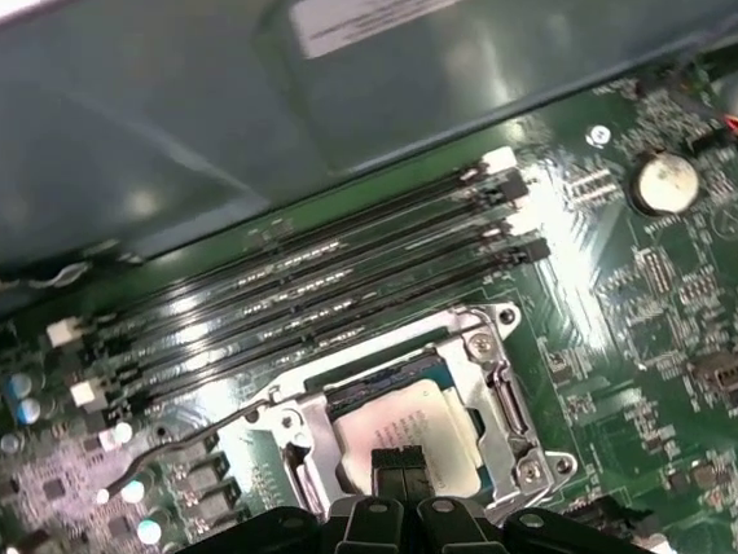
Q1. Tell me the distance from the viewpoint to the spot at column 433, row 26. Use millimeters.
A1. around 80mm

Q2. Tell me the distance from the viewpoint to the spot at column 407, row 16. Use millimeters.
A2. around 73mm

Q3. Tell me the distance from the viewpoint to the spot at column 312, row 71. Use millimeters.
A3. around 80mm

Q4. Tell me the distance from the viewpoint to the spot at column 615, row 16. Use millimeters.
A4. around 111mm

Q5. Tell me the distance from the viewpoint to the spot at column 676, row 177. Use millimeters.
A5. around 170mm

Q6. Tell me the distance from the viewpoint to the spot at column 461, row 445. Use millimeters.
A6. around 171mm

Q7. How far do you reckon the spot at column 461, row 445 is from the spot at column 433, row 26 (millimeters)?
A7. around 133mm

